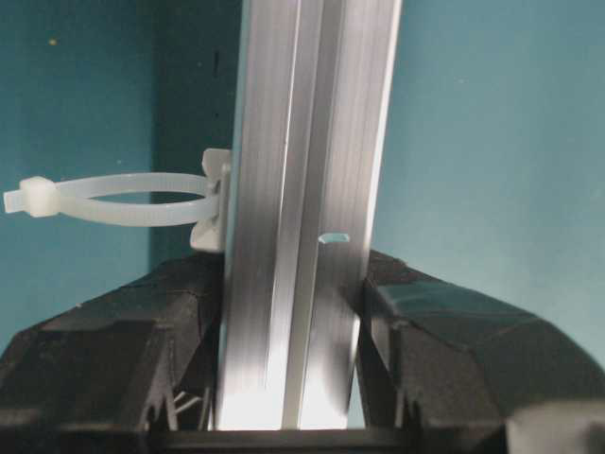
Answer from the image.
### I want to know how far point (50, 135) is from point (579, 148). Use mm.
170 millimeters.

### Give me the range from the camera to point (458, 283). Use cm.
20.6 centimeters.

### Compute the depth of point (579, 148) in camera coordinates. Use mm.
195 millimeters.

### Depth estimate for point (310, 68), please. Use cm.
11.6 centimeters.

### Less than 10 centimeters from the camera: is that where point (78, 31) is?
No.

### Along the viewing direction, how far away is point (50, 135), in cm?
19.1 centimeters.

